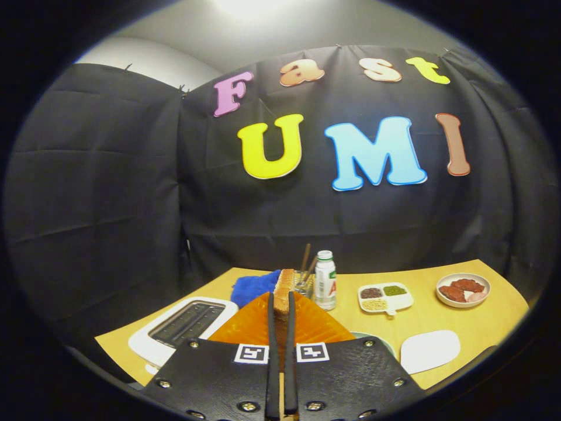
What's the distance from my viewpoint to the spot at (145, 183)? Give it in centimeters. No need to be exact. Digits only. 80
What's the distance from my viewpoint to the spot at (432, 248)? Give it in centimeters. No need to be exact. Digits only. 56
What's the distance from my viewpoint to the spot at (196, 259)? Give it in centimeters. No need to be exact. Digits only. 100
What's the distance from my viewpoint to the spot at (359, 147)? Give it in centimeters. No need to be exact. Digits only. 64
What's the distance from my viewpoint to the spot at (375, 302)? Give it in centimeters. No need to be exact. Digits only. 45
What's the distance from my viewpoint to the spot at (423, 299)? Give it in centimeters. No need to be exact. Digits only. 40
